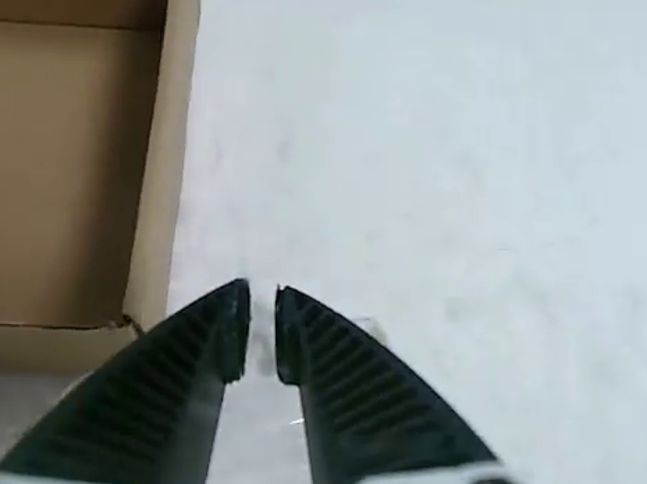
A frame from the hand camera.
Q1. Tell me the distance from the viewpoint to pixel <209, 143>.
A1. 27.4 cm

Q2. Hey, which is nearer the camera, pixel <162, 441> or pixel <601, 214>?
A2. Pixel <162, 441>

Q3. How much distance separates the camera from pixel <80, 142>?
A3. 26.3 cm

